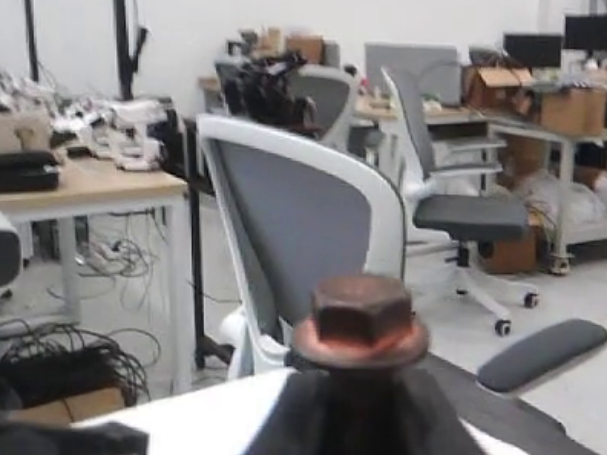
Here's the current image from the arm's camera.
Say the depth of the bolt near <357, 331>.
~0.105 meters.
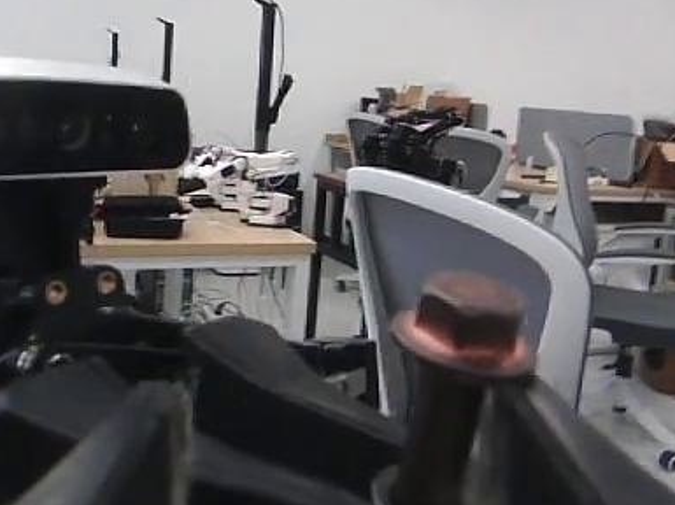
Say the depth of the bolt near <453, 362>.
~0.114 meters.
